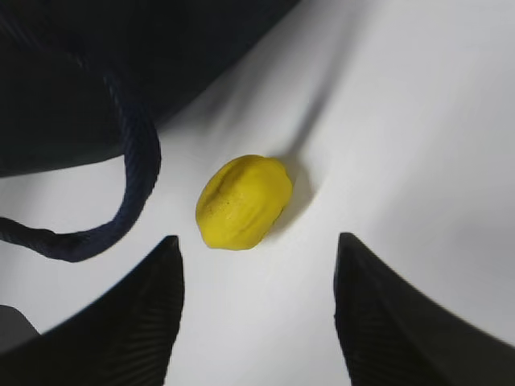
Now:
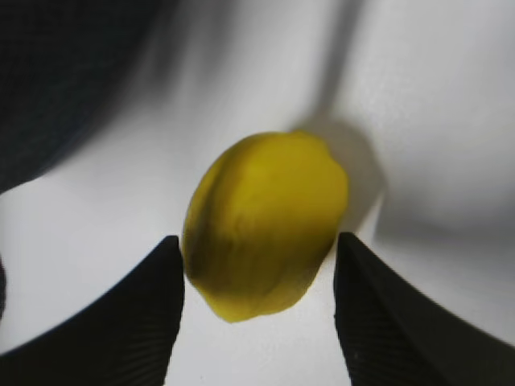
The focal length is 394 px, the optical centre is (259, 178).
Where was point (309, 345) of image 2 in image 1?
[250, 287]
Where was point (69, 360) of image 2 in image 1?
on the gripper
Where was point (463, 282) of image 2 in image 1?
hidden
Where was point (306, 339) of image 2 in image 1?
[249, 283]
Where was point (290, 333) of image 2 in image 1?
[240, 278]
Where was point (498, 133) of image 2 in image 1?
[370, 176]
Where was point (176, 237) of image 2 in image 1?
on the gripper
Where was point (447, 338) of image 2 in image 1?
on the gripper
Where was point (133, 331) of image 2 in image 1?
on the gripper
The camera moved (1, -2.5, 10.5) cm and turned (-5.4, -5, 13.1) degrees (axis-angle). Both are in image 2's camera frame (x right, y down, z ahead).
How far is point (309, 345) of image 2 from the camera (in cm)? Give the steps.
Match in image 1: (250, 287)
Lens distortion: small
Without the rotation = (250, 287) rotated by (5.4, 5, -13.1) degrees = (304, 244)
Shift in y = 244 - 345 = -101 px
Pixels from centre = 244 - 178 = 66 px
Depth = (focal length × move down - pixels from centre × move ahead) / shift = (394 × (-2.5) - 66 × 10.5) / (-101) = (-985 - 693) / (-101) = -1678 / (-101) = 16.6 cm
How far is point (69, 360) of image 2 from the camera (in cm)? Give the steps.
Match in image 1: it moves with the camera, so can't triangulate
Depth ≈ 6.2 cm
